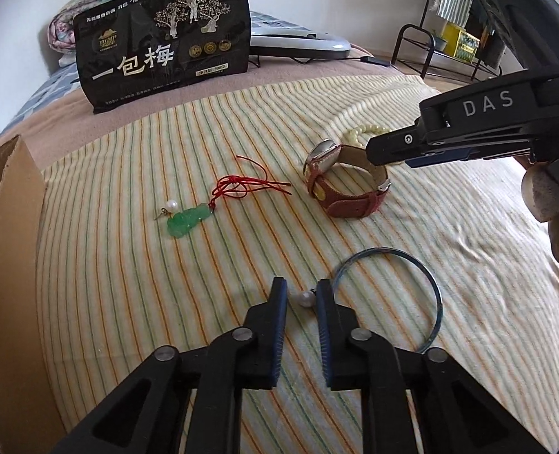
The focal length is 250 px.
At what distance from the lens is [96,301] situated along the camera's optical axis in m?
0.113

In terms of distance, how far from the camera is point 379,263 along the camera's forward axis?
13.9cm

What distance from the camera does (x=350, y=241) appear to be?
147mm

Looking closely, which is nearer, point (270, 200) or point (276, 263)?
point (276, 263)

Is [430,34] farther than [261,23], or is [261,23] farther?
[430,34]

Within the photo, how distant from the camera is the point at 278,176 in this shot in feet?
0.573

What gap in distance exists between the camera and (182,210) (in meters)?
0.155

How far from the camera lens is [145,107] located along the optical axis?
0.799ft

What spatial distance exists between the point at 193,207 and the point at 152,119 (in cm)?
13.6

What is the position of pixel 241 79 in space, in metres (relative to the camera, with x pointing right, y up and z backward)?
(-0.054, 0.194, -0.290)

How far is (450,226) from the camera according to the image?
15.9 centimetres

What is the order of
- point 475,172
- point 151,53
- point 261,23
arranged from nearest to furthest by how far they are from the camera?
point 475,172 < point 151,53 < point 261,23

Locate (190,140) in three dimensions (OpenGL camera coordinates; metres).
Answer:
(-0.077, 0.073, -0.197)

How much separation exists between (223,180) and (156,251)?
0.063 m

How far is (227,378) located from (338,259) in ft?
0.315

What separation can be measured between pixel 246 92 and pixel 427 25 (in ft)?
6.732

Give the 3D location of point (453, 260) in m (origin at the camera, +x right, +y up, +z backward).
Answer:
(0.119, -0.024, -0.143)

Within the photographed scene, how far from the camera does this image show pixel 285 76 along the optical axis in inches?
11.90

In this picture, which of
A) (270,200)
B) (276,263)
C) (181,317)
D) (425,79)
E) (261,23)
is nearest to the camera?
(181,317)

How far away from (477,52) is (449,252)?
2.538 meters

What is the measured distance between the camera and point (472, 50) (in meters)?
1.212

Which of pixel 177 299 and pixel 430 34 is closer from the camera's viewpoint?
pixel 177 299

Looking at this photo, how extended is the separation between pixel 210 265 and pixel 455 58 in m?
2.277
